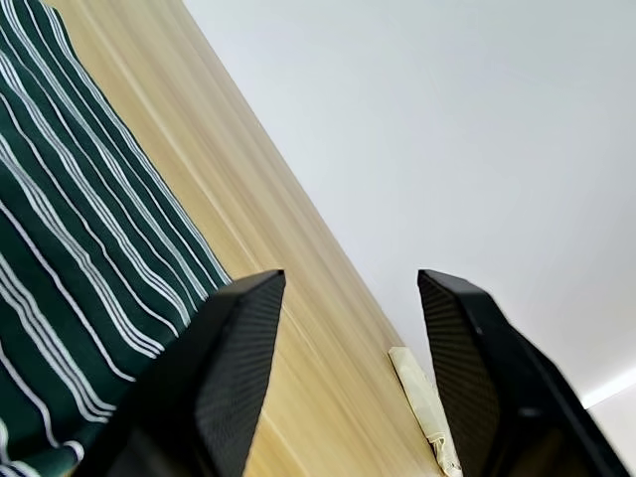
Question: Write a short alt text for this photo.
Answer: Gripper above striped cloth on wooden surface

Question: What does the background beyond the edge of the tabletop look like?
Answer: It is a plain, pale white or light grey area.

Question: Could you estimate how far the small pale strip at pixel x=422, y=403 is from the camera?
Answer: Maybe 49.4 centimeters.

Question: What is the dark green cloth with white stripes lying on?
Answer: A light wood-grain surface

